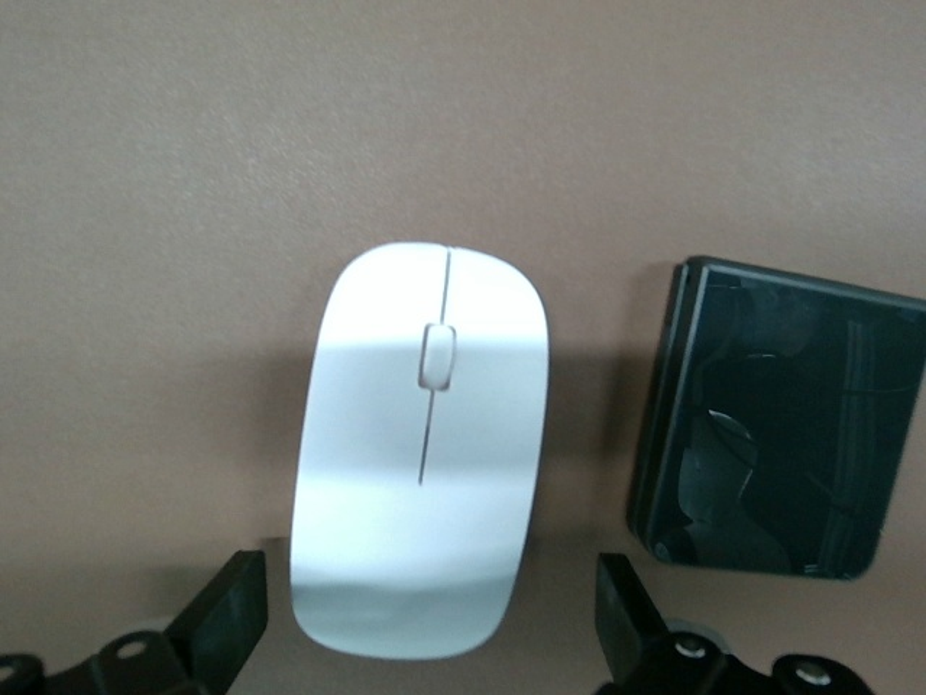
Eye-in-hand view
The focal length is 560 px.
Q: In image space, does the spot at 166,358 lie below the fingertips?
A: No.
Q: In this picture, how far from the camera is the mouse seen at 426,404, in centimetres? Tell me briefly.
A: 14.1cm or so.
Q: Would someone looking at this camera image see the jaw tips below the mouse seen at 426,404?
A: Yes.
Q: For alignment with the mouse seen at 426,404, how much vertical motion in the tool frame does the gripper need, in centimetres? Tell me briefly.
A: Estimate: 5.1cm up.
